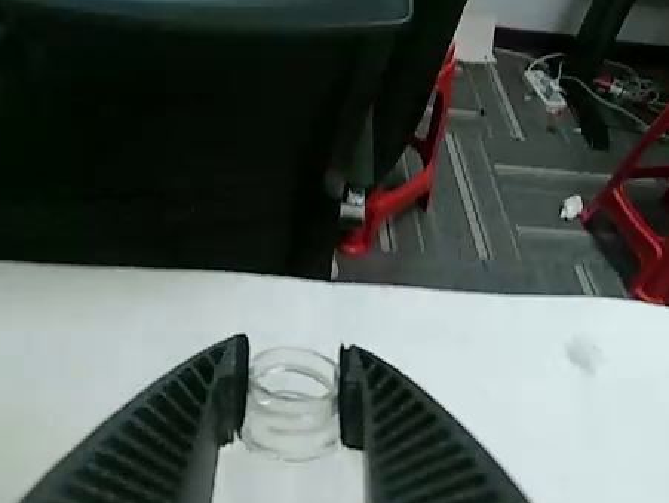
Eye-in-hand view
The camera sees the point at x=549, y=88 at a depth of 2.03 m.
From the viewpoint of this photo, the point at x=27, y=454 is 0.39 m away.
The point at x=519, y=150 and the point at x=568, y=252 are 0.36 m apart.
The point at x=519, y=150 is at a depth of 1.82 m.
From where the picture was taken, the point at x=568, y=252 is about 1.59 m away.
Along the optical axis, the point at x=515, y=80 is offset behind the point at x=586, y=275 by 0.48 m.
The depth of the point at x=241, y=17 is 0.45 m.
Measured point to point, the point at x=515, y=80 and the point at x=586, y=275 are 0.74 m apart.
